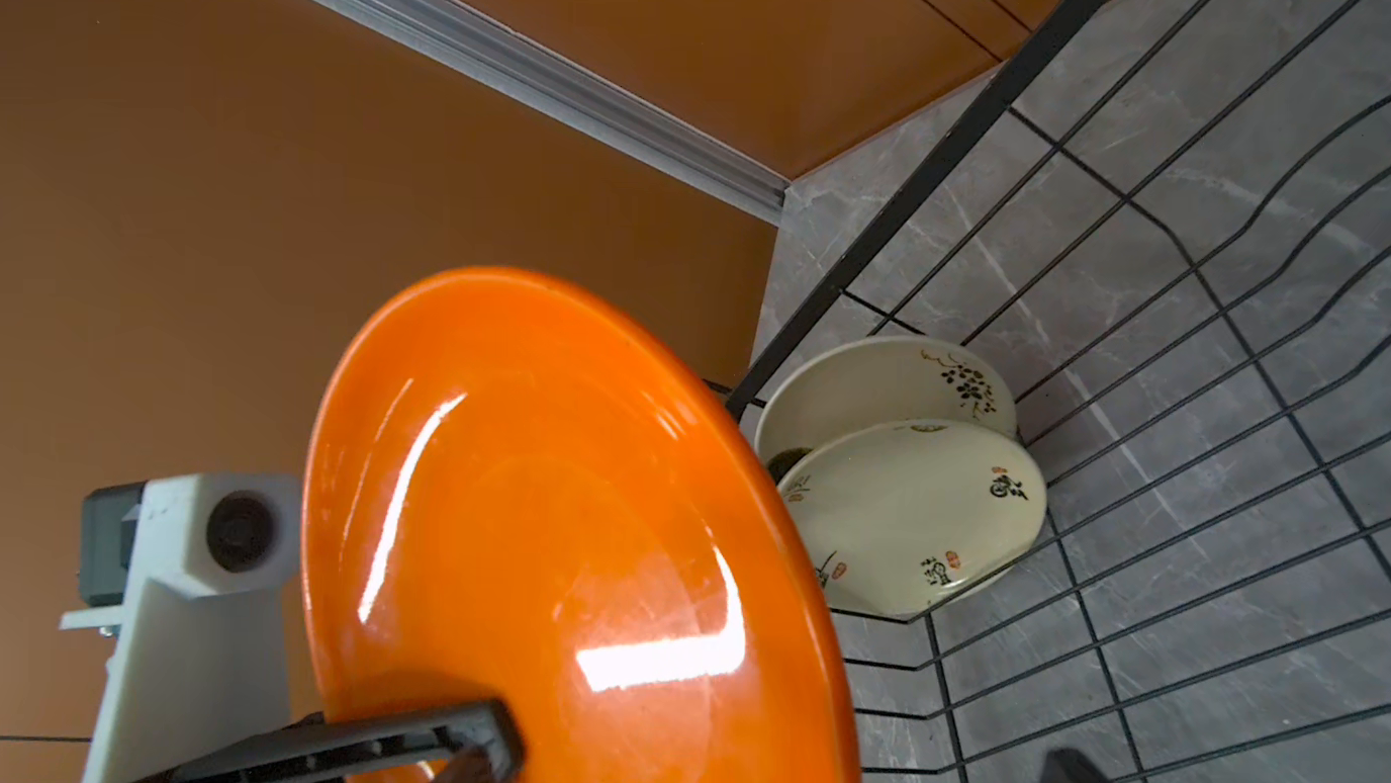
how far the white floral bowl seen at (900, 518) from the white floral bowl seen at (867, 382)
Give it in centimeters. 8.1
